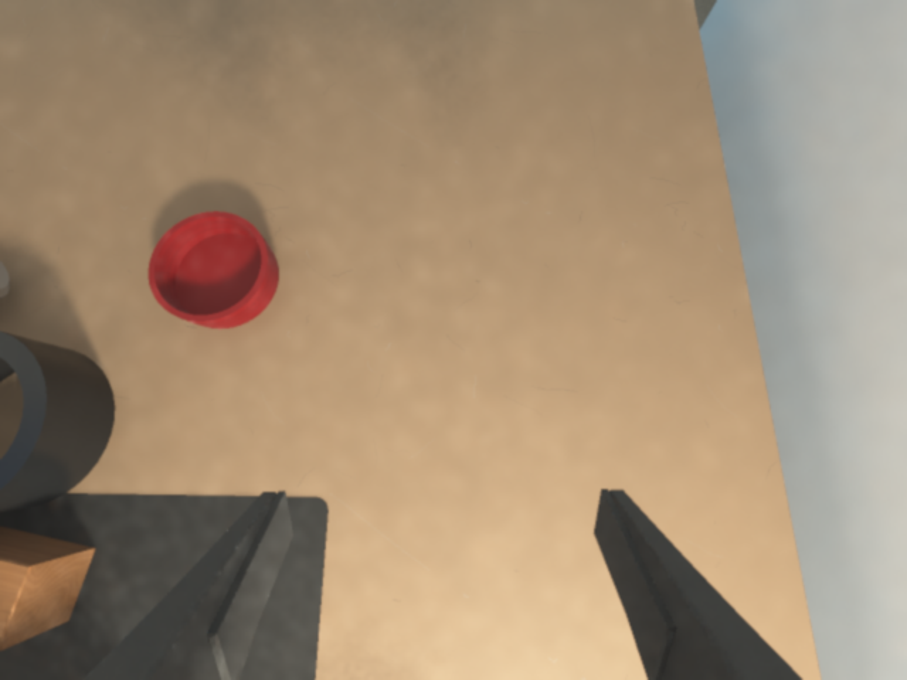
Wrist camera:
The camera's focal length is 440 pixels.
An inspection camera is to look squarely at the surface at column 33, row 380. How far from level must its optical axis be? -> 90 deg
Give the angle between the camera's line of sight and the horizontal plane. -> 76 deg
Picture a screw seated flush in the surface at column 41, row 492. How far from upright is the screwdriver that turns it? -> 89 deg
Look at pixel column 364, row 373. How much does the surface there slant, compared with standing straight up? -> 90 deg
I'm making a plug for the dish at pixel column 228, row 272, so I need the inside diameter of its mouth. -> 6.6 cm
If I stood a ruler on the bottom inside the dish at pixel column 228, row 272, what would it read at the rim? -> 1.9 cm
